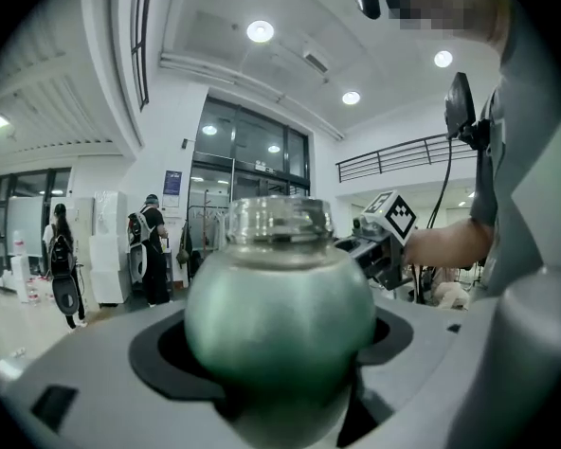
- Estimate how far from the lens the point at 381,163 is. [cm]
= 399
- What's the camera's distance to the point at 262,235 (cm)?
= 7
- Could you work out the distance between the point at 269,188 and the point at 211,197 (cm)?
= 159
